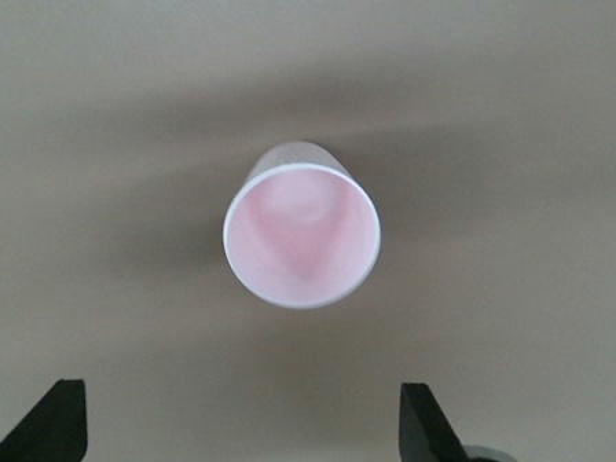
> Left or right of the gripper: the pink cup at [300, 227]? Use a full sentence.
For alignment with the pink cup at [300, 227], the direction of travel is right.
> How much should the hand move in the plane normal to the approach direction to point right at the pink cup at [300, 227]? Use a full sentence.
The in-plane displacement from the gripper axis to the pink cup at [300, 227] amounts to 2.3 cm right and 2.5 cm up.
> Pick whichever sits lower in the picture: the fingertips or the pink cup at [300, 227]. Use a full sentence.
In the picture, the fingertips appear lower than the pink cup at [300, 227].
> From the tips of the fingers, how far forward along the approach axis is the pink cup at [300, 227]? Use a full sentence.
Along the tool axis, the pink cup at [300, 227] sits beyond the tool tip by 17.7 cm.
